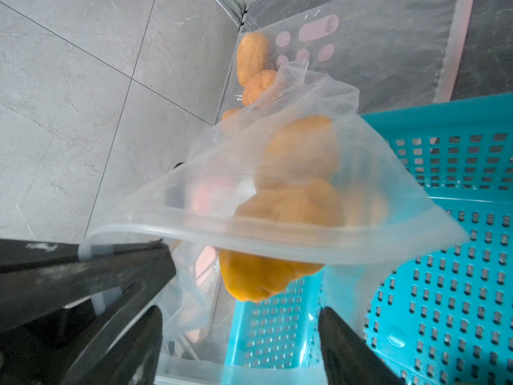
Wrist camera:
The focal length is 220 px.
[request] quick one: does the smooth brown potato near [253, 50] move right or left to get to the basket near [462, 318]?
[reply] Right
[request] which way vertically in the image should the gripper go to back away from the smooth brown potato, down or up?
[reply] Down
[request] Down or up in the picture: which way must the smooth brown potato go to end up at the basket near [462, 318]?
[reply] Down
